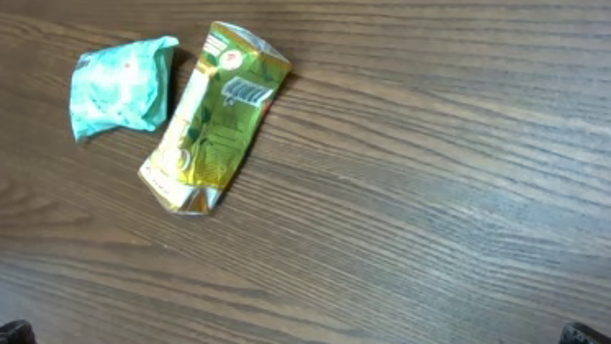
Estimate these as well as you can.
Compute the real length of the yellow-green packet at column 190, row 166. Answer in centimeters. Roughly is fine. 13
